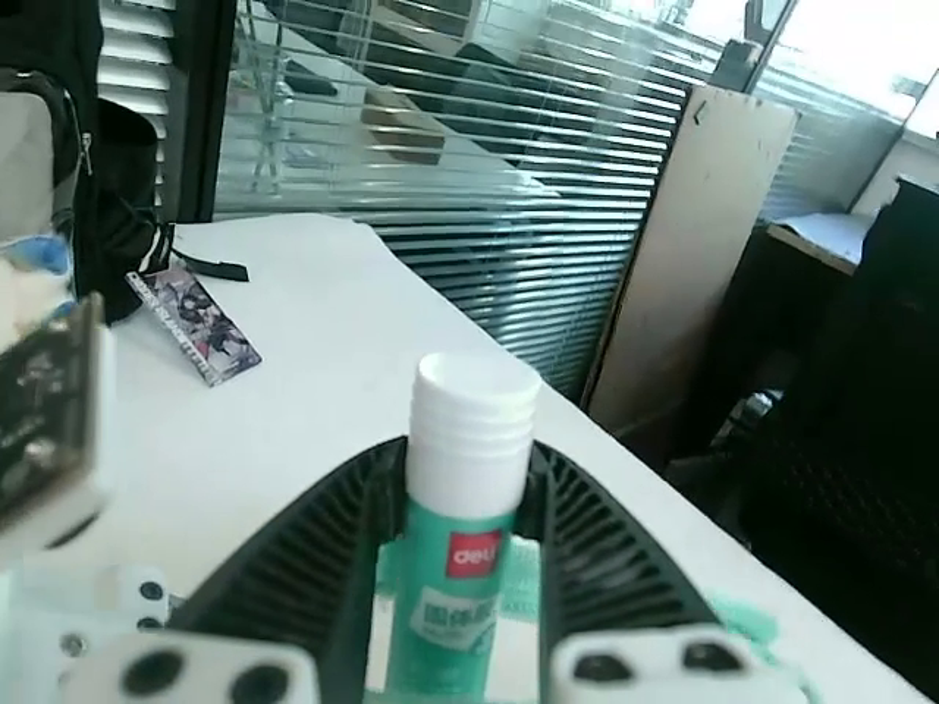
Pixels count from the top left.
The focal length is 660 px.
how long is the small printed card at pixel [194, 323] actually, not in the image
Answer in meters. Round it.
0.09m.
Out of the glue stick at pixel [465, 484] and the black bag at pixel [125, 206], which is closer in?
The glue stick.
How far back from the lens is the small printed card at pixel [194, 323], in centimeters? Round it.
48cm.
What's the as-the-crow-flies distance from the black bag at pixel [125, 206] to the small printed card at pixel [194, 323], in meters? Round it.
0.09m.
